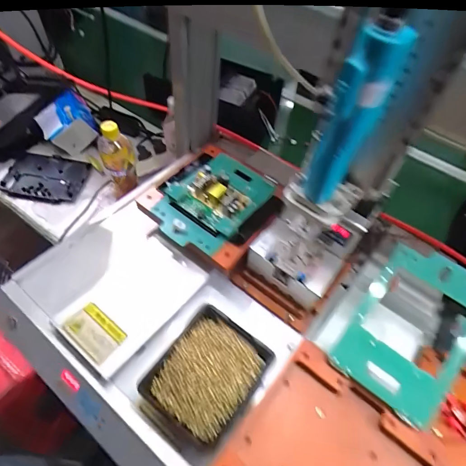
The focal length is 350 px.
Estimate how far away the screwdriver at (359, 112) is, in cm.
29.9
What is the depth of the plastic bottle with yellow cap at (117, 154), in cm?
74.6
